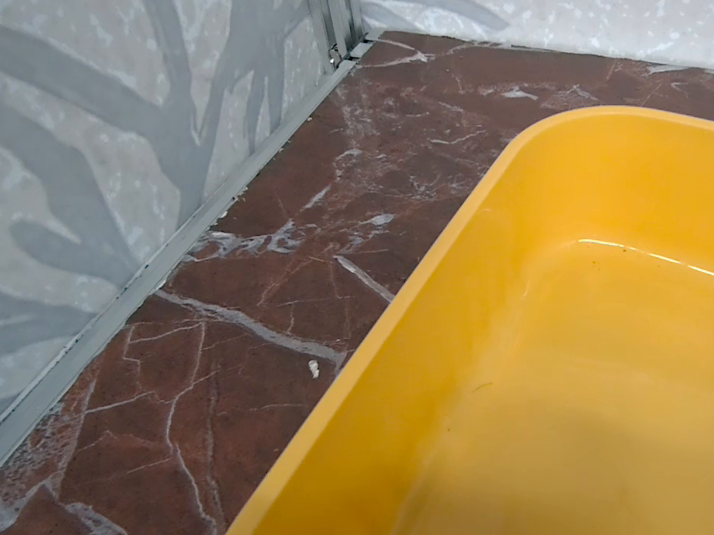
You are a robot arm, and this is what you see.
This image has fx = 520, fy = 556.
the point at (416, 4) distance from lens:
45 cm
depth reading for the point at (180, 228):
39 cm
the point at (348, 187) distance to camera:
31 cm
